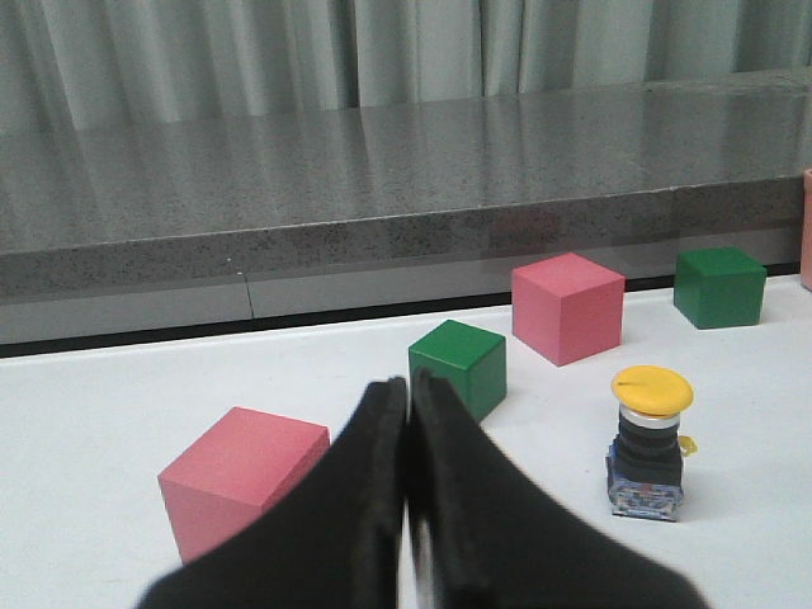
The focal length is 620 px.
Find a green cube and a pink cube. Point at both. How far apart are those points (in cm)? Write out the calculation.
Green cube: at (463, 354), depth ≈ 40.4 cm
Pink cube: at (567, 297), depth ≈ 44.7 cm
Difference in the image plane ≈ 8.6 cm
Depth difference = 44.7 − 40.4 = 4.3 cm
Straight-line distance = √(difference in the image plane² + depth difference²) = √(8.6² + 4.3²) = 9.6 cm
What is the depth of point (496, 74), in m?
1.123
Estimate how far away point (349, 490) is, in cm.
7.6
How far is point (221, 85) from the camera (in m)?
1.132
